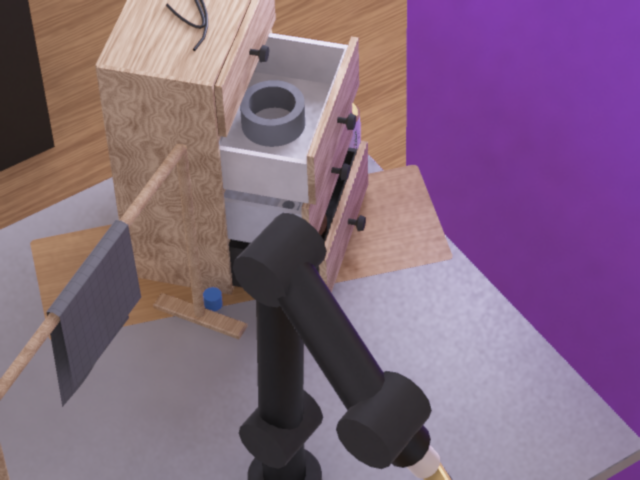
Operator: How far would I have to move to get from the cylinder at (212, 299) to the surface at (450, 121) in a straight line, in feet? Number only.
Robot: 2.3
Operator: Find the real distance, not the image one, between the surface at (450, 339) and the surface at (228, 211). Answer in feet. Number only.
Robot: 1.4
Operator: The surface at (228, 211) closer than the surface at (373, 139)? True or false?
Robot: true
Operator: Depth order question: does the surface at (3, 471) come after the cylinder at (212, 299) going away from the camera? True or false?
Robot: false
